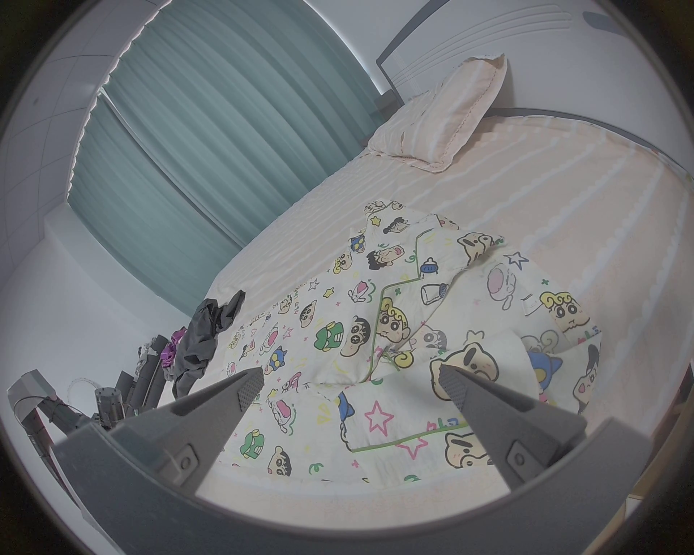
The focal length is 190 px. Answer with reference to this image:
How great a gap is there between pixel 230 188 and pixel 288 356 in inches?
64.27

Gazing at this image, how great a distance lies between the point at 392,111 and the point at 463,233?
138.5cm

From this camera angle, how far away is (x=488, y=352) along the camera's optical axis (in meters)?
0.113

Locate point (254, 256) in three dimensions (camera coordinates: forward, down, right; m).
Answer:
(0.927, -0.111, -0.493)

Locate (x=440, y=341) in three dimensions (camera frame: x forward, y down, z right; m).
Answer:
(0.174, 0.066, 0.095)

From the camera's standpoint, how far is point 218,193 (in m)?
1.334

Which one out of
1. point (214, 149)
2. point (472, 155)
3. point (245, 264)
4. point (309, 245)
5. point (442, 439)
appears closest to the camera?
point (442, 439)

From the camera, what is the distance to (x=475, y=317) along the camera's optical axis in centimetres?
16.0

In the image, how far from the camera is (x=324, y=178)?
1.419 metres

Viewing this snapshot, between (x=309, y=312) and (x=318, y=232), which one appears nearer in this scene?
(x=309, y=312)

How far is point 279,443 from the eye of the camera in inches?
6.97

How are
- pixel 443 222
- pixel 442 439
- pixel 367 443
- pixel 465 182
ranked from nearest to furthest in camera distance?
1. pixel 442 439
2. pixel 367 443
3. pixel 443 222
4. pixel 465 182

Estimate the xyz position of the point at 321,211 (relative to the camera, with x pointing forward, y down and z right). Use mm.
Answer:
(683, -247, -98)

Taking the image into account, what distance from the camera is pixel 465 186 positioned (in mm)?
292

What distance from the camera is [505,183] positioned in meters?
0.235

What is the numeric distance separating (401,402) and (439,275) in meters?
0.131

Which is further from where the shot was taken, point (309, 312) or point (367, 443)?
point (309, 312)

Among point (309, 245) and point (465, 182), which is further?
point (309, 245)

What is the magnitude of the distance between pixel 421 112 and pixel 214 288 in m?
1.513

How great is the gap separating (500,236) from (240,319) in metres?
0.625

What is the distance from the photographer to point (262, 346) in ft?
1.147

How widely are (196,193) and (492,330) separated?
79.37 inches

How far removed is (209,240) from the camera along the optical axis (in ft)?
5.145
